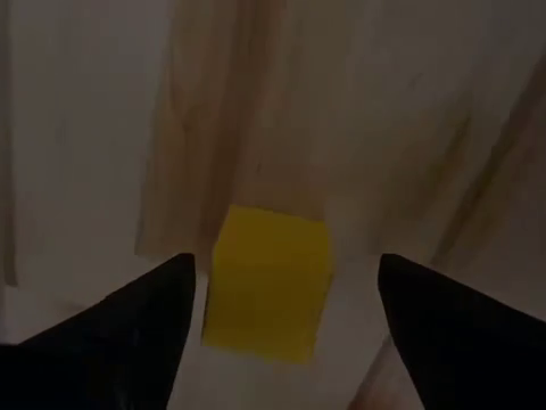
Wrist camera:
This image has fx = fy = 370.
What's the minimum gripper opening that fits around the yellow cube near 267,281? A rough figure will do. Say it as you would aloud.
three centimetres
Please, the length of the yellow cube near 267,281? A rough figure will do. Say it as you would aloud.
four centimetres
